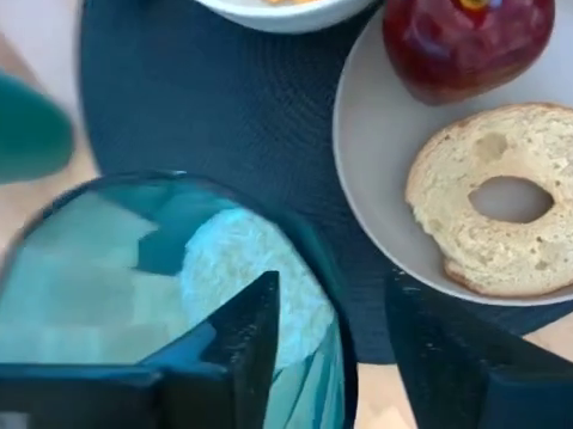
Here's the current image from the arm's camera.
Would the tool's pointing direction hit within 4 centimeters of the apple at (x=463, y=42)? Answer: No.
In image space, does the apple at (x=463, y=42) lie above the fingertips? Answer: Yes.
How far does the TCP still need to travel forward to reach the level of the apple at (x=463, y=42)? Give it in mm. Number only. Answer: 63
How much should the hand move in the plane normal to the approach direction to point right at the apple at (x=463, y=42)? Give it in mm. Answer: 53 right, 68 up
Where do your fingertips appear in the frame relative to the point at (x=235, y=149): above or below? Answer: Below.
